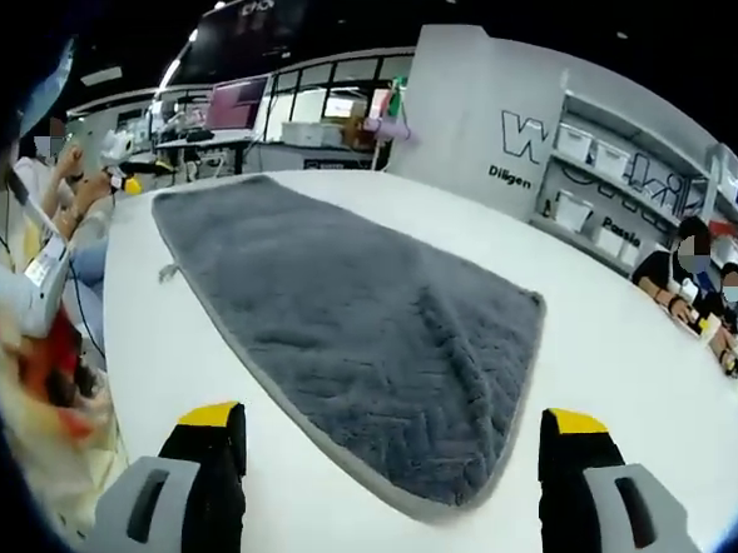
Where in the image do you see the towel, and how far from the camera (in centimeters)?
(346, 315), 23.3 centimeters

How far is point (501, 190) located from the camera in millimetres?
2323

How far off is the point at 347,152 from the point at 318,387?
262.8 centimetres

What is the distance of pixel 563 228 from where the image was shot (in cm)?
160.9

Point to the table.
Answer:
(622, 340)

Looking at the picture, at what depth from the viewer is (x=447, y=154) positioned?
2457mm

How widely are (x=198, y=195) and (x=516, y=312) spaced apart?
25.38 inches

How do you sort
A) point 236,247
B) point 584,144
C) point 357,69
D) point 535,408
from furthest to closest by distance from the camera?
point 357,69 → point 584,144 → point 236,247 → point 535,408

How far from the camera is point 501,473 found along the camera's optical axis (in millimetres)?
115

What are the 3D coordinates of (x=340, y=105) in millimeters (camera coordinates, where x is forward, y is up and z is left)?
(3675, 2794, 512)

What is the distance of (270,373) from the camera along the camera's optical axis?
0.164 m

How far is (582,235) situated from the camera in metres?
1.589

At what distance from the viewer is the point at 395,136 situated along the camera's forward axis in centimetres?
229.5

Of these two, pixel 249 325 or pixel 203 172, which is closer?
pixel 249 325

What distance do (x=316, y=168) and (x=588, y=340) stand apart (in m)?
2.440

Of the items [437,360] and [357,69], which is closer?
[437,360]

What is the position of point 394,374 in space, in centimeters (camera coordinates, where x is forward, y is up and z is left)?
(18.1, -7.1, -1.8)

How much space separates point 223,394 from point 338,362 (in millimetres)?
86

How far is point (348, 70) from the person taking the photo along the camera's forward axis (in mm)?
3350
